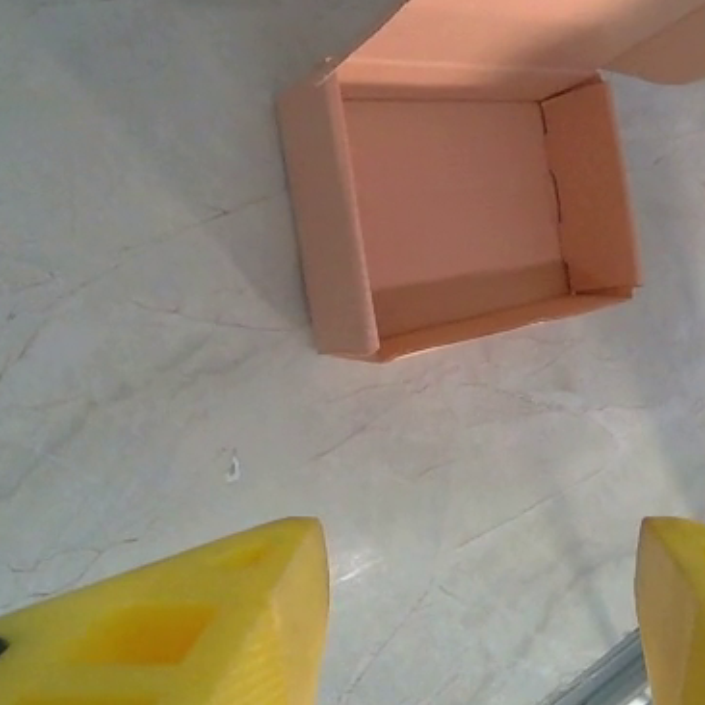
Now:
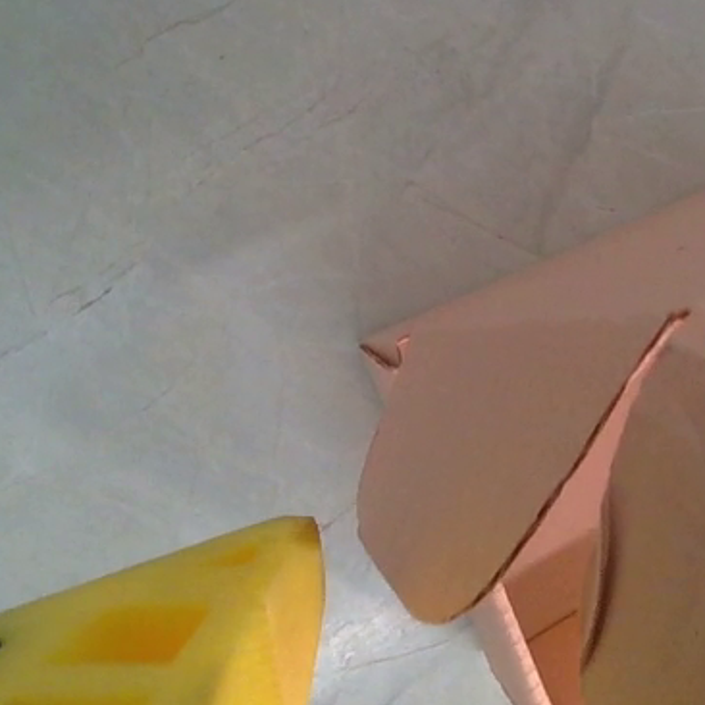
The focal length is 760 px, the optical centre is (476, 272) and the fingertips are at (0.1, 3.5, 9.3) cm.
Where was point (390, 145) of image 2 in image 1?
out of view
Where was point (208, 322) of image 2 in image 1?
[182, 44]
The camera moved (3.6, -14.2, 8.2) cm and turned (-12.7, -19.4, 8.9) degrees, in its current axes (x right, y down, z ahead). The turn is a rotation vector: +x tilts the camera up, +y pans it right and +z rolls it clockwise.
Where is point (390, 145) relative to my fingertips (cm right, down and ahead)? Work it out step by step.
Same point in image 1: out of view, so can't triangulate
Depth by eye ≈ 19.6 cm
Right of the camera = (x - centre x) × depth / focal length = (390 - 476) × 19.6 / 760 = -2.2 cm
Down from the camera = (y - centre y) × depth / focal length = (145 - 272) × 19.6 / 760 = -3.3 cm
From the fingertips = (right, down, depth) - fingertips = (-2.2, -3.3, 19.6) - (0.1, 3.5, 9.3) = (-2.3, -6.8, 10.3) cm
Is that point where the fingertips would close? no
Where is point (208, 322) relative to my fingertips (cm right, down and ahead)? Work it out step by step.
Same point in image 1: (182, 44)
Lens distortion: small
Corrected for the turn = (182, 44) rotated by (12.7, 19.4, -8.9) degrees = (396, -99)
Disparity in y = -99 - 322 = -421 px
Pixels from centre = -99 - 272 = -371 px
Depth = (focal length × move down - pixels from centre × move ahead) / disparity = (760 × (-14.2) - (-371) × 8.2) / (-421) = (-10792 - (-3042.2)) / (-421) = -7749.8 / (-421) = 18.4 cm
Right of the camera = (x - centre x) × depth / focal length = (208 - 476) × 18.4 / 760 = -6.5 cm
Down from the camera = (y - centre y) × depth / focal length = (322 - 272) × 18.4 / 760 = 1.2 cm
From the fingertips = (right, down, depth) - fingertips = (-6.5, 1.2, 18.4) - (0.1, 3.5, 9.3) = (-6.6, -2.3, 9.1) cm
Is that point where the fingertips would close? no
